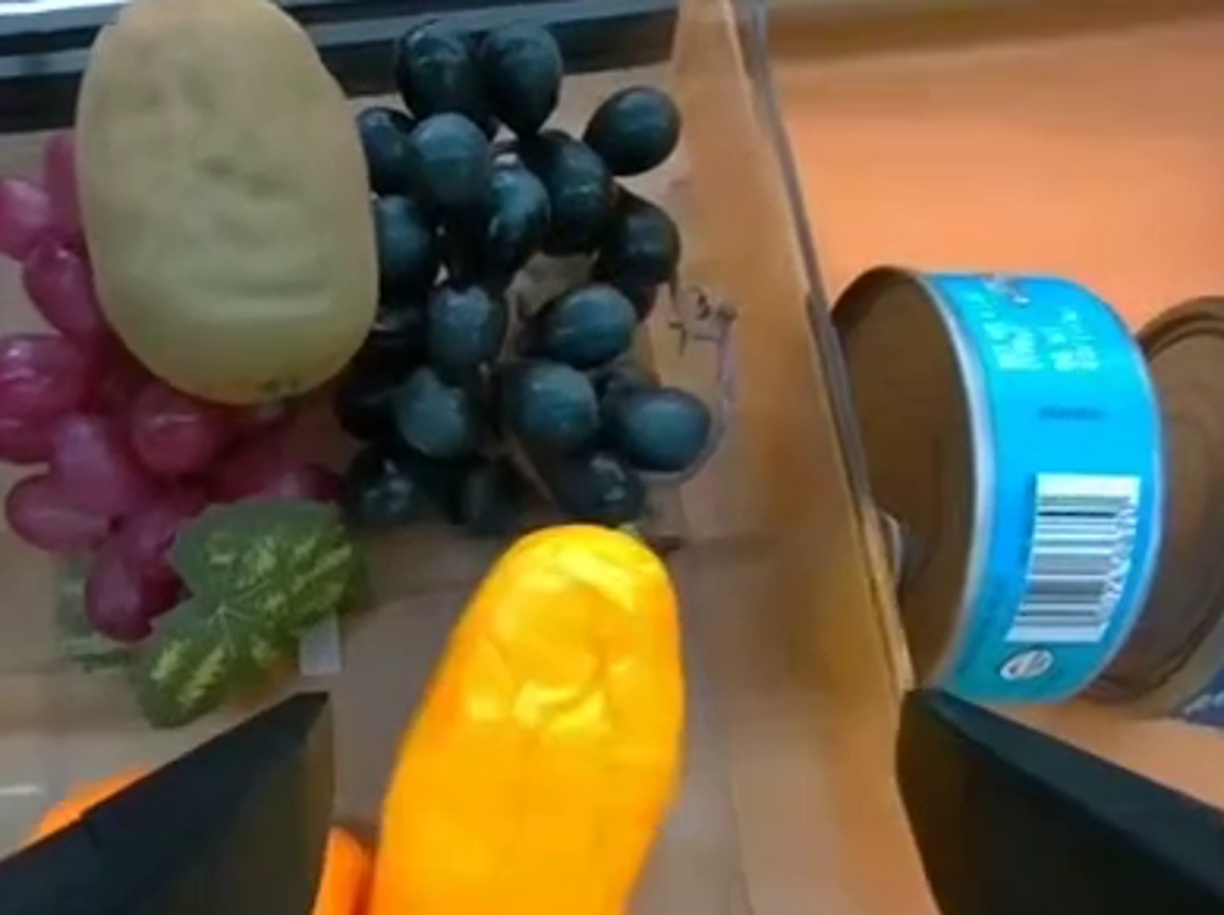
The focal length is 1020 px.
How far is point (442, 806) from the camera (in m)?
0.169
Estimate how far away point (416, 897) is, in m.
0.168
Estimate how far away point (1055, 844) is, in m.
0.080
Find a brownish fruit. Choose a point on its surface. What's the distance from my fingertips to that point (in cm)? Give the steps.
Where the fingertips would meet: at (625, 728), depth ≈ 11.0 cm
Brownish fruit: at (224, 180), depth ≈ 16.1 cm
Forward = object depth − fingertip depth = 16.1 − 11.0 = 5.1 cm
Right of the fingertips ≈ -5.9 cm
Down from the fingertips ≈ -7.8 cm
Total distance = √(forward² + right² + down²) = √(5.1² + (-5.9)² + (-7.8)²) = 11.0 cm
